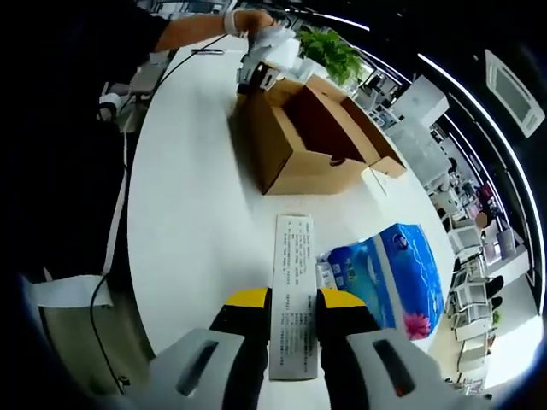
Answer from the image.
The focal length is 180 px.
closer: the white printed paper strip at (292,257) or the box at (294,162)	white printed paper strip
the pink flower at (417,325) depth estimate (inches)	5
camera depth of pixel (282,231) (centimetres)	12
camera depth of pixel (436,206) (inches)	79
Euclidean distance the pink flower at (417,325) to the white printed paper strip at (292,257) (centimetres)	16
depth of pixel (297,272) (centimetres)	11
